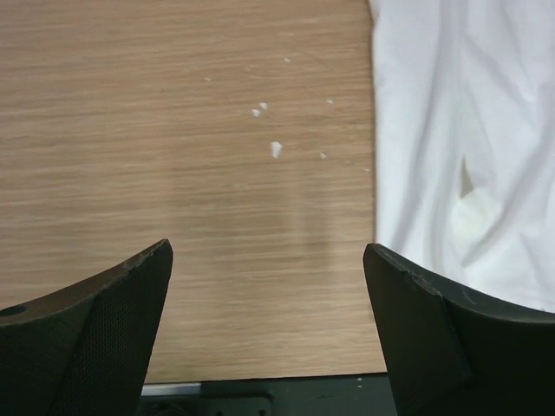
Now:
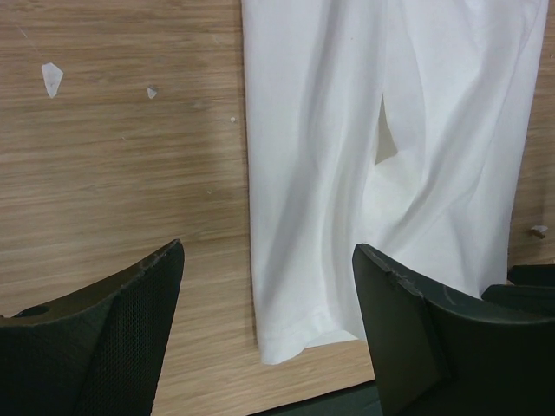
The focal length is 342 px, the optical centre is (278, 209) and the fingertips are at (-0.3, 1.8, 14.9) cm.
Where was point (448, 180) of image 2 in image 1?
[517, 210]
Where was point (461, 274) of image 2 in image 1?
[536, 281]
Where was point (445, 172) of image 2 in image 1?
[514, 204]
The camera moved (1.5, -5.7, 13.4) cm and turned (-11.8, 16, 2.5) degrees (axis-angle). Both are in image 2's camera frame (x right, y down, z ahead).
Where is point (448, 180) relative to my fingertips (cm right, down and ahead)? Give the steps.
Match in image 1: (517, 210)
Lens distortion: small
With the camera's turn undone = (517, 210) rotated by (11.8, -16, -2.5) degrees = (397, 136)
Disparity in x = 397 - 448 = -51 px
Pixels from centre = 397 - 278 = 119 px
Depth = (focal length * move right - pixels from centre * move ahead) / disparity = (342 * 1.5 - 119 * 13.4) / (-51) = (513 - 1594.6) / (-51) = -1081.6 / (-51) = 21.2 cm
Right of the camera ~ 10.7 cm
Down from the camera ~ -1.8 cm
Offset = (right, down, depth) - fingertips = (10.7, -1.8, 21.2) - (-0.3, 1.8, 14.9) = (11.0, -3.6, 6.3) cm
Would closing now pinch that exact spot? no
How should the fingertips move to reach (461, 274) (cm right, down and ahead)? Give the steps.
Match in image 1: (536, 281)
Lens distortion: small
With the camera's turn undone = (536, 281) rotated by (11.8, -16, -2.5) degrees = (407, 196)
Disparity in y = 196 - 274 = -78 px
Pixels from centre = 196 - 209 = -13 px
Depth = (focal length * move down - pixels from centre * move ahead) / disparity = (342 * (-5.7) - (-13) * 13.4) / (-78) = (-1949.4 - (-174.2)) / (-78) = -1775.2 / (-78) = 22.8 cm
Right of the camera ~ 12.4 cm
Down from the camera ~ 4.3 cm
Offset = (right, down, depth) - fingertips = (12.4, 4.3, 22.8) - (-0.3, 1.8, 14.9) = (12.7, 2.5, 7.9) cm
Would closing now pinch that exact spot? no
